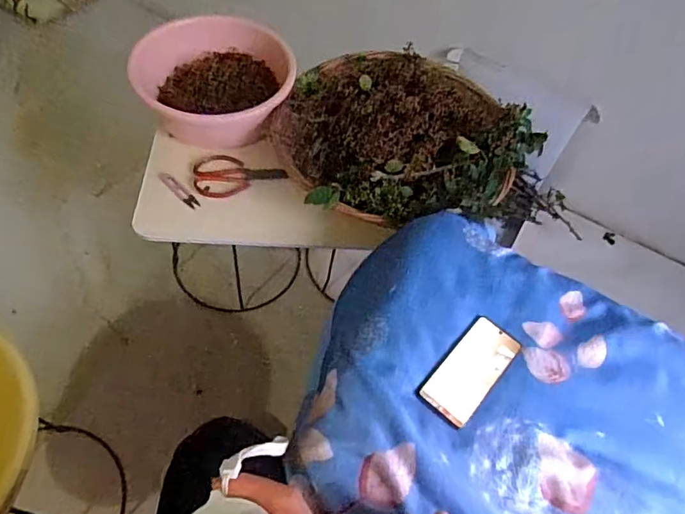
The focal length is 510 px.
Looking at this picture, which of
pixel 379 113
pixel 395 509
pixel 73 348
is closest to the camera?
pixel 395 509

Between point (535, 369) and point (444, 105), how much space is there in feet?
1.906

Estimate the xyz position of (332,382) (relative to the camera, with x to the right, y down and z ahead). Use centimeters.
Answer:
(-1.4, 17.5, 71.2)

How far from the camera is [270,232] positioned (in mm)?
1007

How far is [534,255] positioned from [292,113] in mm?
914

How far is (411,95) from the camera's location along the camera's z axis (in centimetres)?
101.9

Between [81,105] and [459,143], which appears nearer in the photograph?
[459,143]

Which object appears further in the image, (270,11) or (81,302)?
(270,11)

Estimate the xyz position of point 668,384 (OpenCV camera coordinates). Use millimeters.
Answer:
(463, 180, 714)

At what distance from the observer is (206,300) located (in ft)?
4.422

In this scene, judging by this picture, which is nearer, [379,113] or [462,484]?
[462,484]

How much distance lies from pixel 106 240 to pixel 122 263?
85 mm

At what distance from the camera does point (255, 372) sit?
1314 mm

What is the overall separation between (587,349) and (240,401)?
86.6cm

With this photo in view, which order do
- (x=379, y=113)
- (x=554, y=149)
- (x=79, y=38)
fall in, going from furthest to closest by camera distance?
(x=79, y=38) → (x=554, y=149) → (x=379, y=113)

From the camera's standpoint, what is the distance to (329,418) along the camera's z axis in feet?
2.221

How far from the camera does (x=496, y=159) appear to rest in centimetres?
96.9

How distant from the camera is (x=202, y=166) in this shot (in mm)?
1012

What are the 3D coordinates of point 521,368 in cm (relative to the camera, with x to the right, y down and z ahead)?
(25.1, 15.6, 70.9)

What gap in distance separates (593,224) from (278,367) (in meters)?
1.031

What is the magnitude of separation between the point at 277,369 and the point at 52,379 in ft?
1.740

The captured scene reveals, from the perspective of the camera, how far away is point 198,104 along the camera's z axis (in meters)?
1.075

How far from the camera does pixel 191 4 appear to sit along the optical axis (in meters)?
1.910
